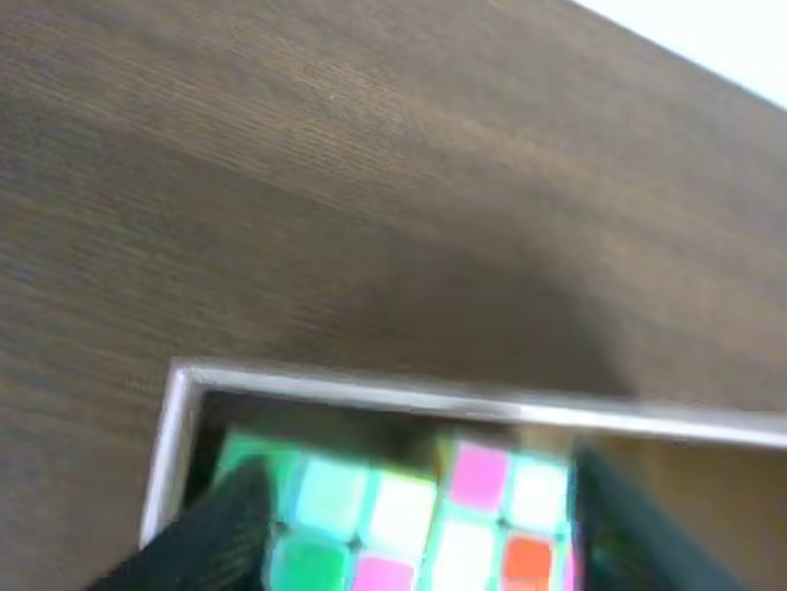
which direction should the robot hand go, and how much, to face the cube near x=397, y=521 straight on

Left by 0.002 metres, down by 0.047 metres.

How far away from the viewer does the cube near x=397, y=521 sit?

0.145 metres.

